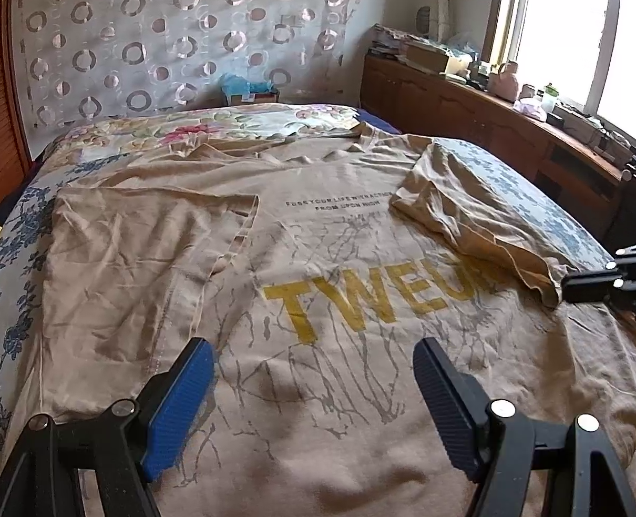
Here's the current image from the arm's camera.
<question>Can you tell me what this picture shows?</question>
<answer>A beige T-shirt with yellow lettering is spread out on a bed covered in floral fabric, with black gripper fingers in the foreground and a cluttered wooden cabinet by a window.</answer>
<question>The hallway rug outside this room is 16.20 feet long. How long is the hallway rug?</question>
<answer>The hallway rug is 16.20 feet long.</answer>
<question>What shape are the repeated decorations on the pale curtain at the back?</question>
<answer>They are round, with many of them looking like rings.</answer>
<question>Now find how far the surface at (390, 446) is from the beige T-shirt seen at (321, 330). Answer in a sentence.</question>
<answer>Taking depth into account, the beige T-shirt seen at (321, 330) and the surface at (390, 446) are 2.7 inches apart.</answer>
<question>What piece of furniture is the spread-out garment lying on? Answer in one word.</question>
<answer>Bed</answer>
